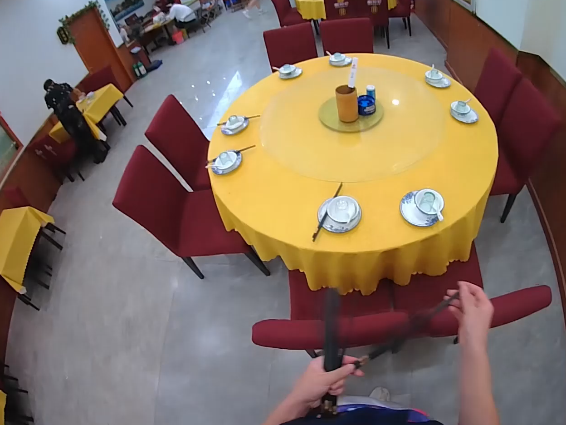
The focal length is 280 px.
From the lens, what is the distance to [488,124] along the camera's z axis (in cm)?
109.9

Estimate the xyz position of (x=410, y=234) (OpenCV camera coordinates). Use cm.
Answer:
(44.9, 8.1, 90.7)

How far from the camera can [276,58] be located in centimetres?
207.1

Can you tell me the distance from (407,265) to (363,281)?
0.195 metres

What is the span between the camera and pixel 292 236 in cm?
102.0

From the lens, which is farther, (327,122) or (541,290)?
(327,122)

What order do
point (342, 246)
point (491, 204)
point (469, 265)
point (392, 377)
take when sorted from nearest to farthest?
1. point (342, 246)
2. point (469, 265)
3. point (392, 377)
4. point (491, 204)

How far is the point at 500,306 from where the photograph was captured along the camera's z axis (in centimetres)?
48.9

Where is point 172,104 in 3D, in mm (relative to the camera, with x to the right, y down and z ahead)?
(-740, -693, 1627)

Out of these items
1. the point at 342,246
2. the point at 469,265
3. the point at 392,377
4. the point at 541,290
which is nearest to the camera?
the point at 541,290

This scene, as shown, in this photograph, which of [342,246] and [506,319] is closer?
[506,319]

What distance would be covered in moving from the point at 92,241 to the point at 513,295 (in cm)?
339.4

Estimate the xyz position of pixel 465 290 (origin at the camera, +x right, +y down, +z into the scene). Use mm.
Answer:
(345, 153, 435)

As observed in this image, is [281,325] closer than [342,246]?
Yes

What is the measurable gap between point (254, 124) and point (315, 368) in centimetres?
131.4

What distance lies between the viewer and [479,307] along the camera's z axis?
1.262ft

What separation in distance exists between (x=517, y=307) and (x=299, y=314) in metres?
0.912

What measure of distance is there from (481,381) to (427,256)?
72.2 centimetres

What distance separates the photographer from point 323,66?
67.30 inches

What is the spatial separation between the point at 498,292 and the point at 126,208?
7.087 feet

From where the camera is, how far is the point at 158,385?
58.68 inches

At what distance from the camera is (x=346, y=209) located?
982 mm

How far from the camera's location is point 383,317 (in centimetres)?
59.9
